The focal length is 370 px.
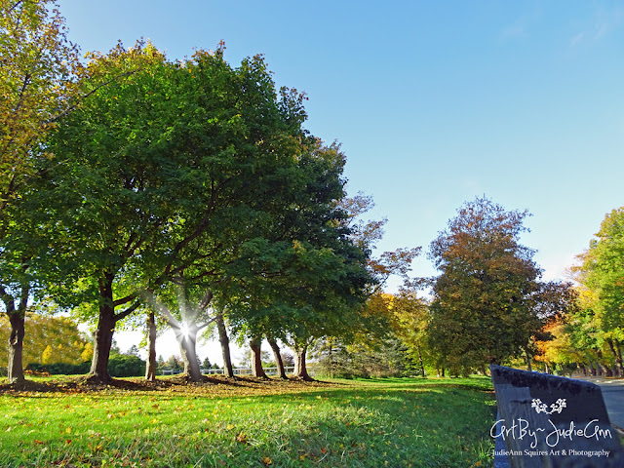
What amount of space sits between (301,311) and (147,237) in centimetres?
621

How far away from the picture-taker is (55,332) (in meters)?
39.1

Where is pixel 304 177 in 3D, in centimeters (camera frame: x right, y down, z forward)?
(-30, -232, 1538)

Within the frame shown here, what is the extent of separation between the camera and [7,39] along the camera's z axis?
10.4 meters

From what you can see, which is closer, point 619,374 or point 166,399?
point 166,399

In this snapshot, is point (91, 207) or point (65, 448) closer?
point (65, 448)

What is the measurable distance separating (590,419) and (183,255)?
14541mm

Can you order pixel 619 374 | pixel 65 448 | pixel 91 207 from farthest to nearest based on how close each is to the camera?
pixel 619 374, pixel 91 207, pixel 65 448

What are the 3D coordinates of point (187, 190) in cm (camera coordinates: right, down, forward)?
(-448, -156, 1337)

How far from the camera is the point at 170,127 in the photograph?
1263 centimetres

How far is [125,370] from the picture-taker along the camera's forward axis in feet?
99.0

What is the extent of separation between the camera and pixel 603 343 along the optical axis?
41219 millimetres

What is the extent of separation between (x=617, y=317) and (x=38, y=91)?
144 feet

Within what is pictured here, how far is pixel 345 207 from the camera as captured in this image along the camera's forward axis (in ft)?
85.0

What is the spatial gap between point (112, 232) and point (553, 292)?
23904 millimetres

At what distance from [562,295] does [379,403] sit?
1746 cm

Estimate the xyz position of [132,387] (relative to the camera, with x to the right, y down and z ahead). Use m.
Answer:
(-7.54, 6.43, 15.54)

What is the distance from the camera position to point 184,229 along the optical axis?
15500 millimetres

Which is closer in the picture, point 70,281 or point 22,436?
point 22,436

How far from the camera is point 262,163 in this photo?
14.6 m

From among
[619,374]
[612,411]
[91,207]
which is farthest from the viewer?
[619,374]

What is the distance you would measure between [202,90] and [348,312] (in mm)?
10761

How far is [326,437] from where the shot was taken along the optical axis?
282 inches
